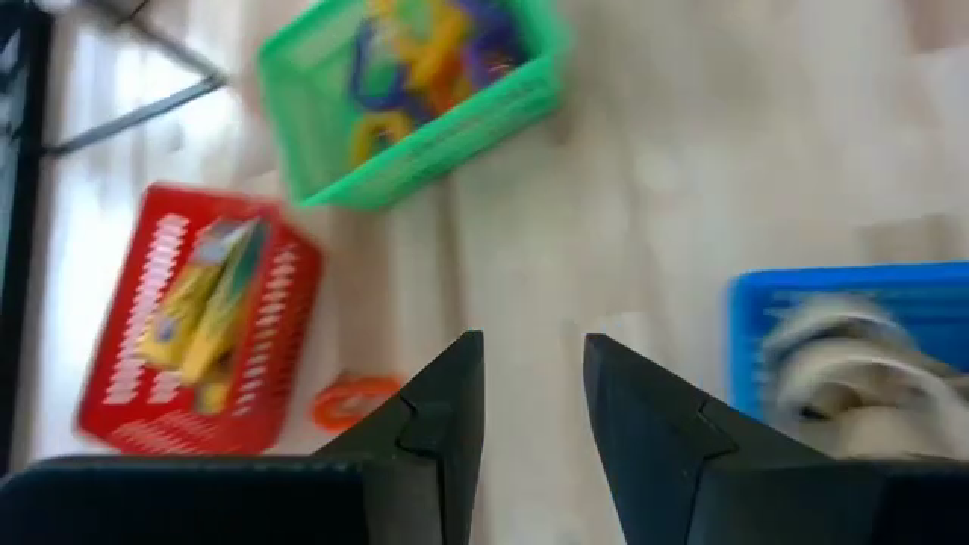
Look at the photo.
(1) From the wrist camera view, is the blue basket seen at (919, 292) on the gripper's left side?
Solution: nope
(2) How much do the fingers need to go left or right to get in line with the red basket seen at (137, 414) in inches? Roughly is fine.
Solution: left: 9
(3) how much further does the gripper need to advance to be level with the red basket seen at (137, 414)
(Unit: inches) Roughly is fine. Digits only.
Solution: 6
